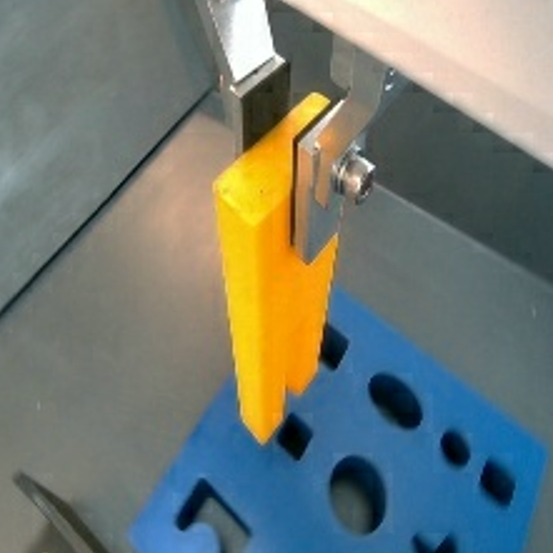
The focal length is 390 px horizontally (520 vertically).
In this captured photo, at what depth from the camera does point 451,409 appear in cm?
31.5

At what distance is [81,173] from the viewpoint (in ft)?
1.501

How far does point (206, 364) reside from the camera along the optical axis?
38.4 cm

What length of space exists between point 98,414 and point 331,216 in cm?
31.1

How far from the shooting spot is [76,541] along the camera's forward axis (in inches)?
10.30

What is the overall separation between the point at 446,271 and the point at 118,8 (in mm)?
466

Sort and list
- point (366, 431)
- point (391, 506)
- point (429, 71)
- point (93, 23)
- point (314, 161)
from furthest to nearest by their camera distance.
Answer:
point (93, 23)
point (366, 431)
point (391, 506)
point (314, 161)
point (429, 71)

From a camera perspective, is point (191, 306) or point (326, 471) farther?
point (191, 306)

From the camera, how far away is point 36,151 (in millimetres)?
430

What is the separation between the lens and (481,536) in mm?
273

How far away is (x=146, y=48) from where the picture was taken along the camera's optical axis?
20.22 inches

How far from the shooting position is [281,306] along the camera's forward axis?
16.2 centimetres

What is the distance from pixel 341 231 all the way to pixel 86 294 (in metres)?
0.291

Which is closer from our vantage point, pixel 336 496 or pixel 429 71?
pixel 429 71

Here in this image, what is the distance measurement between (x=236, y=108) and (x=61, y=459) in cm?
32.6

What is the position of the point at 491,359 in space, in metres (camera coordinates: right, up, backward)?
(0.213, -0.062, -0.389)

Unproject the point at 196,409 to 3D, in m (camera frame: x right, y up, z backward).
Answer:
(-0.075, -0.094, -0.363)

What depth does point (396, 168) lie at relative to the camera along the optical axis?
47.1 cm

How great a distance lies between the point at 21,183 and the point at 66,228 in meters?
0.056

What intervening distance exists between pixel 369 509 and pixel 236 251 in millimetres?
256

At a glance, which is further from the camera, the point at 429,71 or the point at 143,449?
the point at 143,449

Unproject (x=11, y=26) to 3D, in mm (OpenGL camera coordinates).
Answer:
(-290, 205, -421)

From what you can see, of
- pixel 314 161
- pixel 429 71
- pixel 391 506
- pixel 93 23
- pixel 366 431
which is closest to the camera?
pixel 429 71
